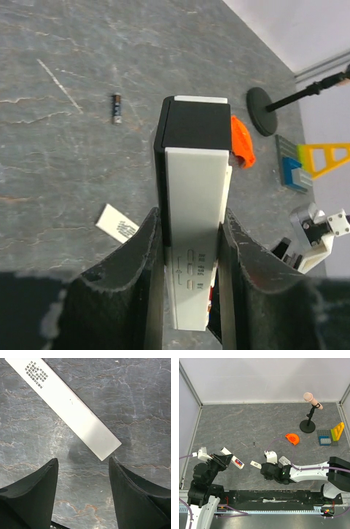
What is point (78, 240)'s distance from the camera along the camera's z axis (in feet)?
1.066

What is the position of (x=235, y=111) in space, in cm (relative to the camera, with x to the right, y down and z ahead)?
(12.4, -12.9, 63.0)

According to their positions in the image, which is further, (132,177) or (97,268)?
(132,177)

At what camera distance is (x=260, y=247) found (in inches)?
3.74

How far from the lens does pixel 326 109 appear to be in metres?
0.925

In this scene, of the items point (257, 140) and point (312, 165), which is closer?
point (257, 140)

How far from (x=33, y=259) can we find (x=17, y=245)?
0.019 meters

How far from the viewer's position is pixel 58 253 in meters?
0.308

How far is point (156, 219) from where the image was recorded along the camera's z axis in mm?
126

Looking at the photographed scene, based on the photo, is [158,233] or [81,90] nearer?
[158,233]

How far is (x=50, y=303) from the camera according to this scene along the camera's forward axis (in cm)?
3.5

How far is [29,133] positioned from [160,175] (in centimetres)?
26.0

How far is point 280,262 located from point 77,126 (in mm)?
315

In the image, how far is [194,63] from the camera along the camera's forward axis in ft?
1.829

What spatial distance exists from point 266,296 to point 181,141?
56 mm

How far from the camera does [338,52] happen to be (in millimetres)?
917

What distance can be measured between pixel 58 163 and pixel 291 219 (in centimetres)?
24.2

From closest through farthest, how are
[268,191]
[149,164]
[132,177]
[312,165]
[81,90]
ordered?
[81,90] < [132,177] < [149,164] < [268,191] < [312,165]

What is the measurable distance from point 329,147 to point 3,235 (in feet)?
2.371

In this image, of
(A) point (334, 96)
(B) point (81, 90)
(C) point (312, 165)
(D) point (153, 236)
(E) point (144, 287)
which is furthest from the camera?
(A) point (334, 96)

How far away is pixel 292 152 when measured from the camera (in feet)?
2.521

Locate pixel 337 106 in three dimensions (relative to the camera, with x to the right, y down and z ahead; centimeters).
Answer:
(48.6, -20.4, 90.3)

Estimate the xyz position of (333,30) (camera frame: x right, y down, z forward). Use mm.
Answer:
(438, -400, 830)
